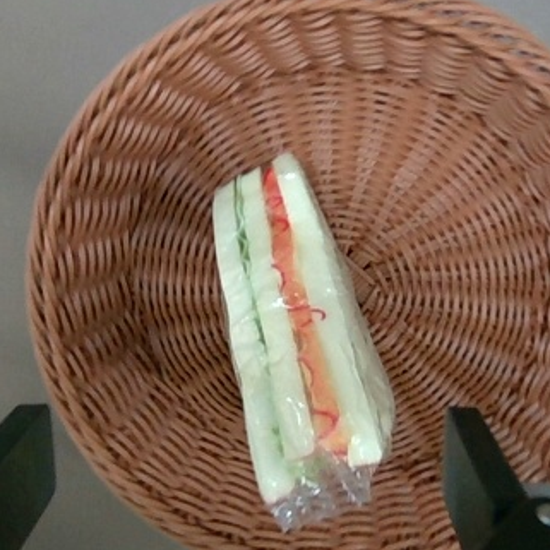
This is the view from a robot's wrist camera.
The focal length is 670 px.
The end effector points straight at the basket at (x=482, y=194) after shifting 103 mm to the right and 29 mm up.
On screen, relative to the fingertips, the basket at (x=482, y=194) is higher.
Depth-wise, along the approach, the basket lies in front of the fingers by 176 mm.
